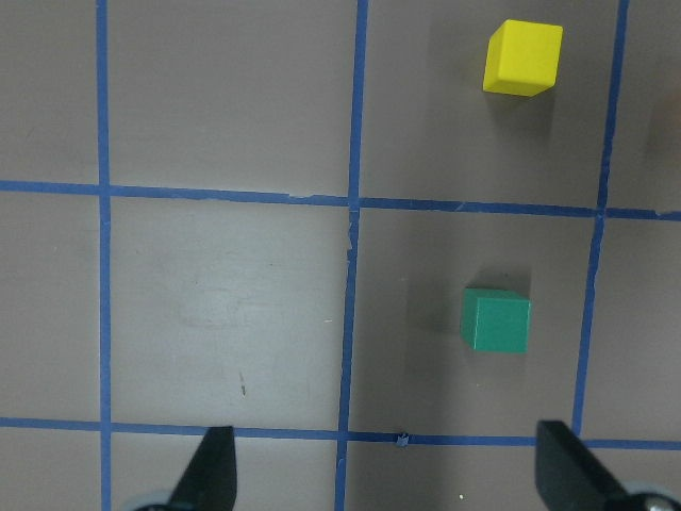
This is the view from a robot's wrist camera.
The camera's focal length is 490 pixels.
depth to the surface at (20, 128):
461 millimetres
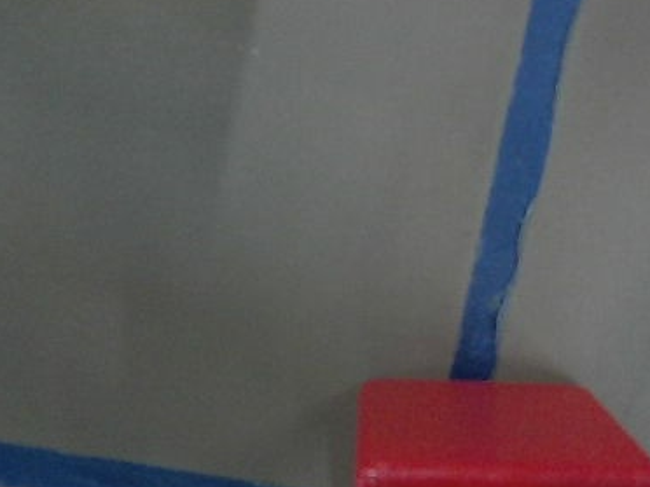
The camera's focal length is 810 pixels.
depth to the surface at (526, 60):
159 millimetres
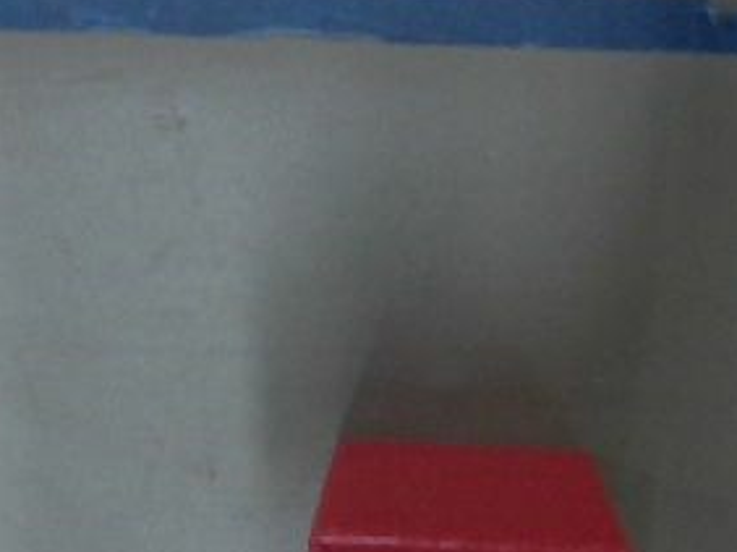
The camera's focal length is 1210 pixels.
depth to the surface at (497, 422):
223 millimetres
